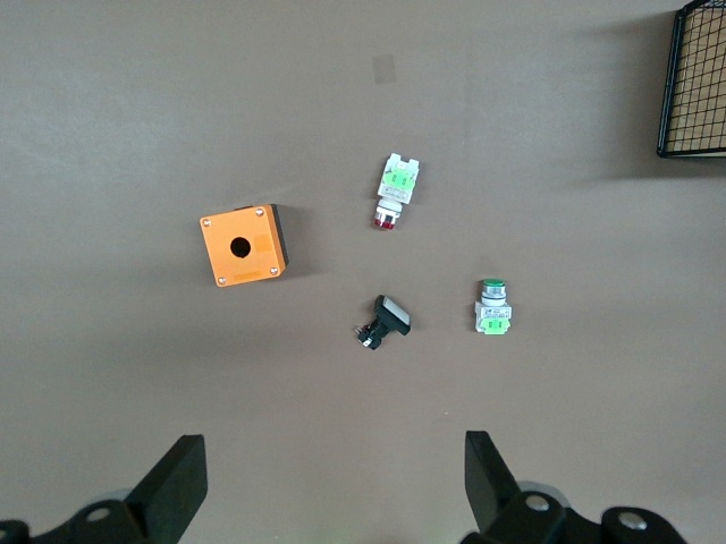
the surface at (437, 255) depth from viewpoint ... 53.6 cm
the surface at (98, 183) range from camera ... 51.0 cm
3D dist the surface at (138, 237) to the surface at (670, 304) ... 66.7 cm
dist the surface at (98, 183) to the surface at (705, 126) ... 69.2 cm
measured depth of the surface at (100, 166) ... 50.6 cm
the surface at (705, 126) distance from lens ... 48.4 cm
